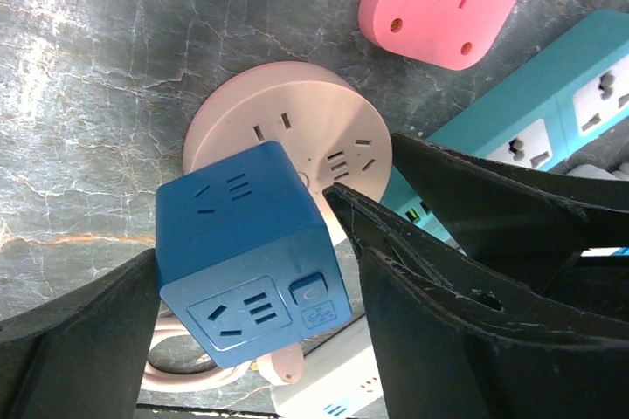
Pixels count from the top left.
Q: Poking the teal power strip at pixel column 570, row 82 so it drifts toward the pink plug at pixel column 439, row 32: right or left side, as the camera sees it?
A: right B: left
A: A
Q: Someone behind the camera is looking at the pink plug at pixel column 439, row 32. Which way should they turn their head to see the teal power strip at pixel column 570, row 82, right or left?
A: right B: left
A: A
